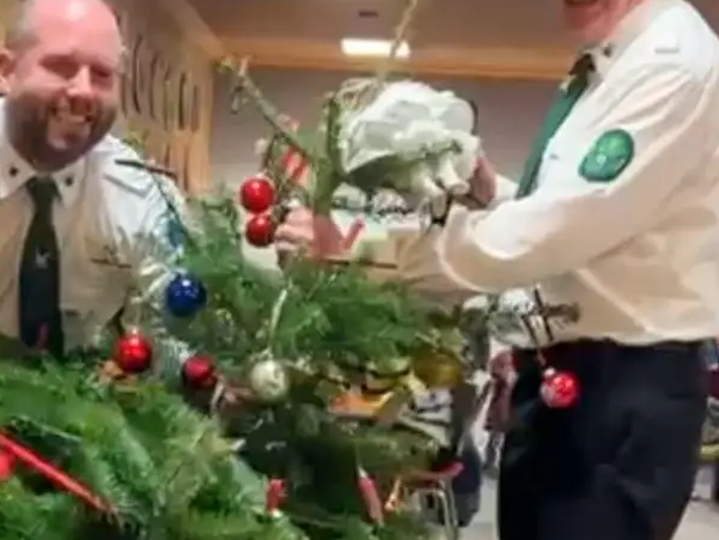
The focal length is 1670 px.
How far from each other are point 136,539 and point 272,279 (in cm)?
27

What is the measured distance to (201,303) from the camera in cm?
155

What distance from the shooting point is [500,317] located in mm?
1737

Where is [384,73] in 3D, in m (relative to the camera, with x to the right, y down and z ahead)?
(0.02, -0.17, 1.46)

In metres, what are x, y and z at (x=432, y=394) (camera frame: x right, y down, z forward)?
(0.08, 0.13, 1.78)

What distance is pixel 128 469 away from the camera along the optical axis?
1427 mm

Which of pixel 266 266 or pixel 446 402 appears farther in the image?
pixel 446 402

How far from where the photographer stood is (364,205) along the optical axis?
1554 millimetres

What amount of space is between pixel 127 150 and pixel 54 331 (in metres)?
0.24

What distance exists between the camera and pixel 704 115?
1605 millimetres

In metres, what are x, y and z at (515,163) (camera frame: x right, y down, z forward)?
(0.23, -0.16, 2.49)

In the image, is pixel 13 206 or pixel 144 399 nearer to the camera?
pixel 144 399

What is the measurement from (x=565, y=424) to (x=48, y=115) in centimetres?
66

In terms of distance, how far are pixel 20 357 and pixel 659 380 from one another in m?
0.64

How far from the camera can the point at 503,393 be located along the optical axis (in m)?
1.78

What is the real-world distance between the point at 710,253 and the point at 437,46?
0.67 meters

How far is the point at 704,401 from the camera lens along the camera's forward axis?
5.61 ft

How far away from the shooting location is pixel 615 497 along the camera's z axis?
166cm

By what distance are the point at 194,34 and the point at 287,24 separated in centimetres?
40

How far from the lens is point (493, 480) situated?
1885mm

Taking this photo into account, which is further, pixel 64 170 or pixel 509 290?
pixel 64 170
